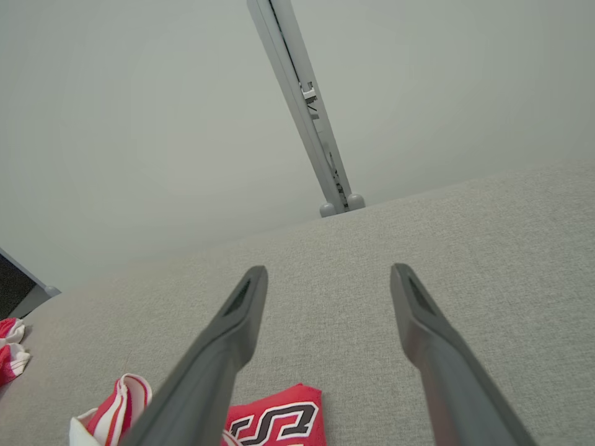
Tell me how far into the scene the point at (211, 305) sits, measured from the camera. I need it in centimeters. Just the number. 36
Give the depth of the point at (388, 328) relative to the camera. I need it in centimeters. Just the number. 24
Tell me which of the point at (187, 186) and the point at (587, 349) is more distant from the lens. point at (187, 186)
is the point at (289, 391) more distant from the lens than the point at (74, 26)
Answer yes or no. no
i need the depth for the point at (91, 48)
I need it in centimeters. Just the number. 61
